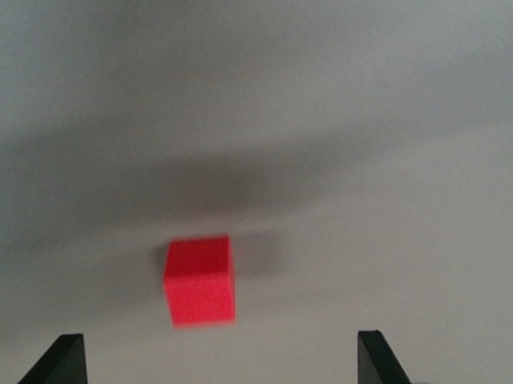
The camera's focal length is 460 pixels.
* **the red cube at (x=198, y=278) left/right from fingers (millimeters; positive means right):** -17
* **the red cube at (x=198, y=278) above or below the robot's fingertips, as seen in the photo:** above
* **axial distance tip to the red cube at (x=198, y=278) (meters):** 0.073
